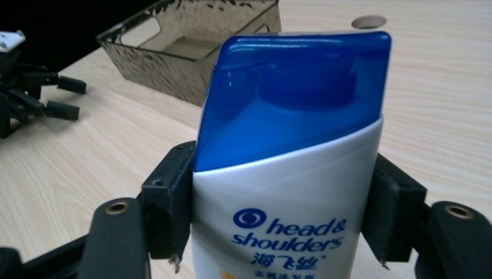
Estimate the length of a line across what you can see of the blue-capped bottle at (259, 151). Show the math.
True size ≈ 5.0 cm
Endpoints: (197, 145), (374, 163)
Size in the image = sqrt((374 - 197)^2 + (163 - 145)^2) = 178 px
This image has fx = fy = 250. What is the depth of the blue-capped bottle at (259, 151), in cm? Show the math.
Distance = focal length * true size / size in the image = 250 * 5.0 / 178 = 7.0 cm
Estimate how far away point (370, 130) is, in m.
0.07
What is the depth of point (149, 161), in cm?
29.0
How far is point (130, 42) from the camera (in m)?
0.45
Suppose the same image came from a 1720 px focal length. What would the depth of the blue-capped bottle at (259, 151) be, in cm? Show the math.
Distance = focal length * true size / size in the image = 1720 * 5.0 / 178 = 48.3 cm
